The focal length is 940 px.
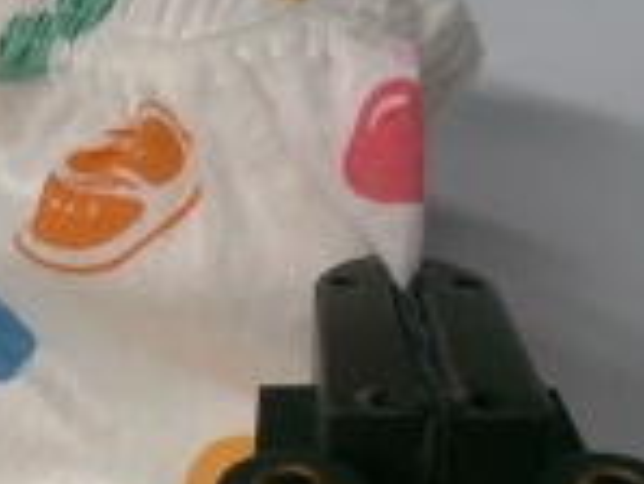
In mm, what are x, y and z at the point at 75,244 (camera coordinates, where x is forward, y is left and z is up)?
(148, 39, 0)

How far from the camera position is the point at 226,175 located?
0.430 feet

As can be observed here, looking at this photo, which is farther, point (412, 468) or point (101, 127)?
point (101, 127)

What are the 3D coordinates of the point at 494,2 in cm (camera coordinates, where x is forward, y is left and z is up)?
(19.3, -3.5, 4.9)

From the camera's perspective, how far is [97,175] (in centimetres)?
14.7

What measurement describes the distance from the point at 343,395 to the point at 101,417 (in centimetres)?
8.8

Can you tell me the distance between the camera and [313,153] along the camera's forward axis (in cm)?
12.2

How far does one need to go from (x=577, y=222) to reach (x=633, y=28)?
0.144 ft

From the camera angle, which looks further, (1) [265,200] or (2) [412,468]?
(1) [265,200]

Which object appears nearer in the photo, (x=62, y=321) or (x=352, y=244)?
(x=352, y=244)

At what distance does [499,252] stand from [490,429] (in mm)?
86

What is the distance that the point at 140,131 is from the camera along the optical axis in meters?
0.14

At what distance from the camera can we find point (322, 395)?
0.258 feet

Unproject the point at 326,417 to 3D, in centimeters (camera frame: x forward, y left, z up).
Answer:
(7.6, 0.0, -1.4)

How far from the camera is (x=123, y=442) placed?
0.15m

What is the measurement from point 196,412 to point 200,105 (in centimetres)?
4.7

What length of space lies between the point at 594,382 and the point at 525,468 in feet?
0.22

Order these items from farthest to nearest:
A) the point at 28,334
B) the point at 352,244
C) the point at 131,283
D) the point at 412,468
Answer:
the point at 28,334
the point at 131,283
the point at 352,244
the point at 412,468

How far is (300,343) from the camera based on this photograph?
126 millimetres

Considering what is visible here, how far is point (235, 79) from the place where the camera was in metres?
0.13

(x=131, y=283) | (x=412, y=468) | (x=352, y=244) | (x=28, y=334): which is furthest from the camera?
(x=28, y=334)

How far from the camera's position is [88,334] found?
0.15 metres

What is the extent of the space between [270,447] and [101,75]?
0.285ft
